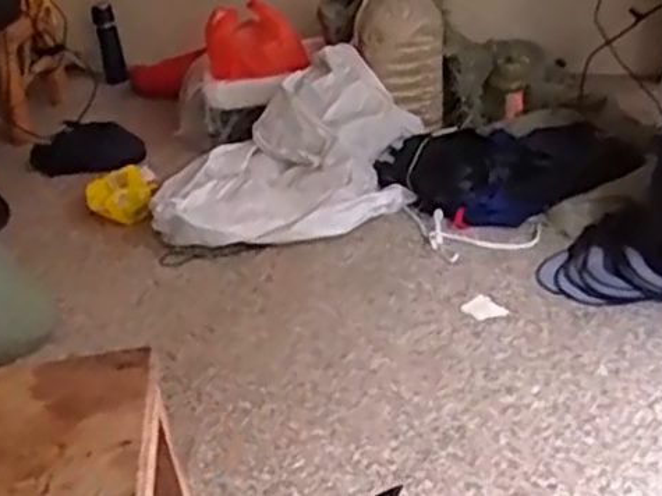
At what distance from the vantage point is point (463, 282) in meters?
1.46

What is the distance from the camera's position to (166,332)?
54.57 inches

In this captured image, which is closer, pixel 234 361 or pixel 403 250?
pixel 234 361

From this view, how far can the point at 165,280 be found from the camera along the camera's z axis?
1.53 metres

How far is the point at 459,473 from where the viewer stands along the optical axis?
3.611 feet

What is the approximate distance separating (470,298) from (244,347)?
0.38 metres

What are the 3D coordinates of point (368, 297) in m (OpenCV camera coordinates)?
(0.064, 0.084, 1.443)

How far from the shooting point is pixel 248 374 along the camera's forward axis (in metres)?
1.29

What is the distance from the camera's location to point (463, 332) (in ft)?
4.42

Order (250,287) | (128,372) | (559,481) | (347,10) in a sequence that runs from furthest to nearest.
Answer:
(347,10)
(250,287)
(559,481)
(128,372)

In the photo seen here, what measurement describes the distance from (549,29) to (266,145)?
1.22 metres

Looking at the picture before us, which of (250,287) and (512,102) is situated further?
(512,102)

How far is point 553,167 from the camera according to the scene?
1718 mm

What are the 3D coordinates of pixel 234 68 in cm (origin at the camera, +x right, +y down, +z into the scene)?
(-22.4, -41.8, 196.9)

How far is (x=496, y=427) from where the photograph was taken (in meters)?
1.16

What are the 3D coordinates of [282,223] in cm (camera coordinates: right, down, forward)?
(-9.3, -4.6, 160.4)

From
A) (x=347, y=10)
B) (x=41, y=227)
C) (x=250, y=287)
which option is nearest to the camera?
(x=250, y=287)

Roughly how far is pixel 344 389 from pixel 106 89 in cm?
135.8

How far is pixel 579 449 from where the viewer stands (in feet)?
3.68

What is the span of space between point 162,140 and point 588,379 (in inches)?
50.57

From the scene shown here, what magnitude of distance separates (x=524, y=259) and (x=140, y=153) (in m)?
0.96

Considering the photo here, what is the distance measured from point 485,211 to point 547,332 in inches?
13.68

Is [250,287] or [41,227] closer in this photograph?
[250,287]
